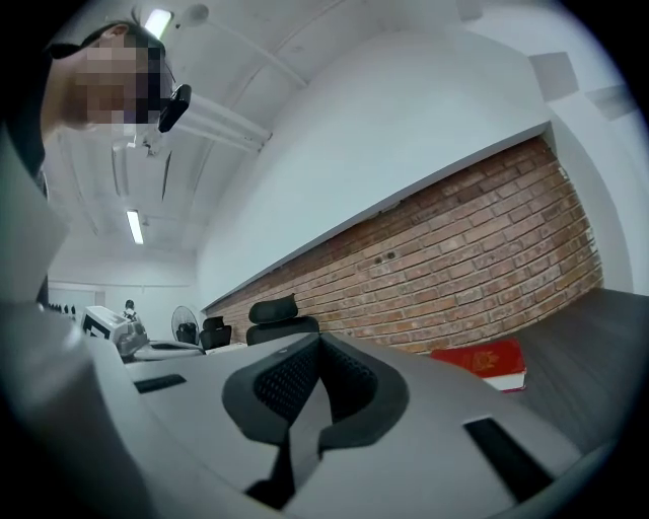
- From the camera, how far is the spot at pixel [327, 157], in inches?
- The depth of the spot at pixel [327, 157] is 34 in.
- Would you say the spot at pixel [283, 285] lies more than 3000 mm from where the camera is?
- No.
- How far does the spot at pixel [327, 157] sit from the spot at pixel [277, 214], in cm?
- The 3D distance between the spot at pixel [277, 214] and the spot at pixel [327, 157] comes to 56 cm.
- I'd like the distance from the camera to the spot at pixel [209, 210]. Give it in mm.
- Seen from the camera, the spot at pixel [209, 210] lies at a depth of 2481 mm.
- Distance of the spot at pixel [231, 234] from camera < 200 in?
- Yes.
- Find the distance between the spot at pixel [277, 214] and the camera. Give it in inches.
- Relative to the camera, the spot at pixel [277, 214] sits at a depth of 46 in.
